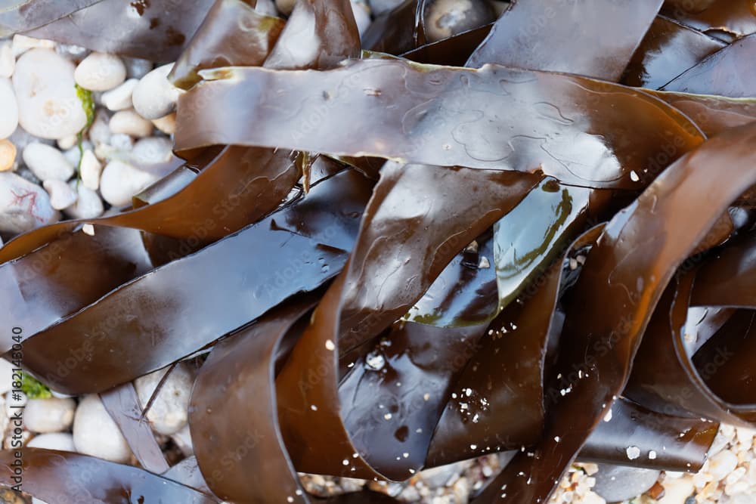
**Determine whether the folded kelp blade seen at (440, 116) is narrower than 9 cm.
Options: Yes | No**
Yes

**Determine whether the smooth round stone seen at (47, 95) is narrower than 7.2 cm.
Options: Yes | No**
Yes

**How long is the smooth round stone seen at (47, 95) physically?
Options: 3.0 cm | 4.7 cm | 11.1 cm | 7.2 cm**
4.7 cm

